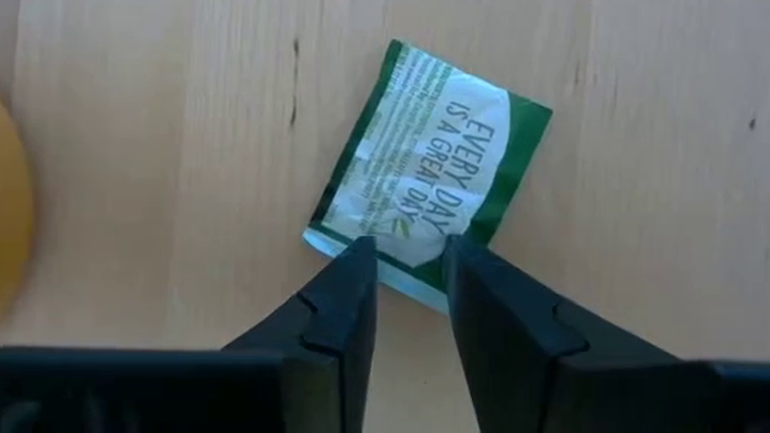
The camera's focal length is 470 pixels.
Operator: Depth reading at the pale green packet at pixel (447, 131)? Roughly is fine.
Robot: approximately 4 inches
